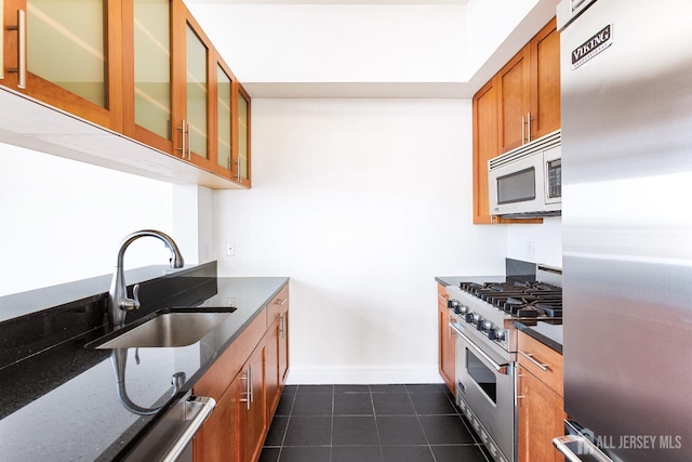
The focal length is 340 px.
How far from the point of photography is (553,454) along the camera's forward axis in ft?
4.20

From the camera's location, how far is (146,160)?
5.14 feet

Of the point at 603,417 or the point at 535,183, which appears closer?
the point at 603,417

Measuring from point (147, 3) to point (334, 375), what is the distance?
259 centimetres

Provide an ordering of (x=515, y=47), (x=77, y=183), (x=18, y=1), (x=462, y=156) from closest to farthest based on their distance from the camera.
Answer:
1. (x=18, y=1)
2. (x=515, y=47)
3. (x=77, y=183)
4. (x=462, y=156)

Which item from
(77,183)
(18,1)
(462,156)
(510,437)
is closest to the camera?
(18,1)

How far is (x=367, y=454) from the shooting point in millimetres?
1932

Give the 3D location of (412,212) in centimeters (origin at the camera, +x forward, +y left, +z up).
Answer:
(281, -55, 15)

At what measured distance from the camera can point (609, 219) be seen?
836 millimetres

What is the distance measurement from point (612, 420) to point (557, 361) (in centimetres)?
41

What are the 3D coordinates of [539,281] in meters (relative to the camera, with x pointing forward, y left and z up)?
(2.33, -1.31, -0.35)

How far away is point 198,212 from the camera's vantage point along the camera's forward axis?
8.12 feet

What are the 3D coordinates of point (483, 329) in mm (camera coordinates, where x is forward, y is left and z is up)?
(1768, -711, -508)

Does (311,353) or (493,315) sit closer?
(493,315)

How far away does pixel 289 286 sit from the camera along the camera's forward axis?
110 inches

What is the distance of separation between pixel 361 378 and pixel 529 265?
61.4 inches

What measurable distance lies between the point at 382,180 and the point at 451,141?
651mm

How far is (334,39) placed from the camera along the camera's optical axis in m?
2.46

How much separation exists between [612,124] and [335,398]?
2.38 m

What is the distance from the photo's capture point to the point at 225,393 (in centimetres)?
125

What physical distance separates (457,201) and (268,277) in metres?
1.66

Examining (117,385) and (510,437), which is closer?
(117,385)

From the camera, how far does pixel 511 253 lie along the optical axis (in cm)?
278
